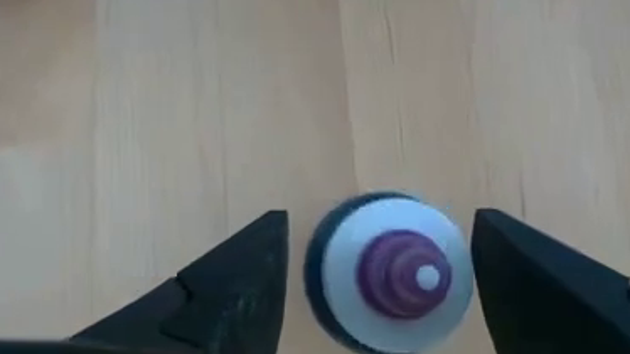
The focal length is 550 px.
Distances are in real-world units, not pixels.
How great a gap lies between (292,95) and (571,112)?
112 mm

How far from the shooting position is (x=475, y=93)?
21.6 cm

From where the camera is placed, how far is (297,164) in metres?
0.208

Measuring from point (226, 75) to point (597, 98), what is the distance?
150 millimetres

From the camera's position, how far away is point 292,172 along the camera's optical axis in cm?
20.7

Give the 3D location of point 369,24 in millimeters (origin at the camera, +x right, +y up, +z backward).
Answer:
(22, 62, -219)

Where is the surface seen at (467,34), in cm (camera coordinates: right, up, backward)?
(6.3, 5.9, -22.1)

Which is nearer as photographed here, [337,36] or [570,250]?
[570,250]

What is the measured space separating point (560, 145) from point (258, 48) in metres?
0.126

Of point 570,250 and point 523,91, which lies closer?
point 570,250

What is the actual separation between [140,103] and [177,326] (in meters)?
0.161

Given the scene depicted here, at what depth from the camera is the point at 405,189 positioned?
0.208 m

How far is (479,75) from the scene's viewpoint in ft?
0.714

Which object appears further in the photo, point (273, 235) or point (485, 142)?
point (485, 142)

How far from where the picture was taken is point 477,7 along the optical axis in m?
0.222

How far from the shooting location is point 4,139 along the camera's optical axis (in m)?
0.203

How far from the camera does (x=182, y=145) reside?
207 mm
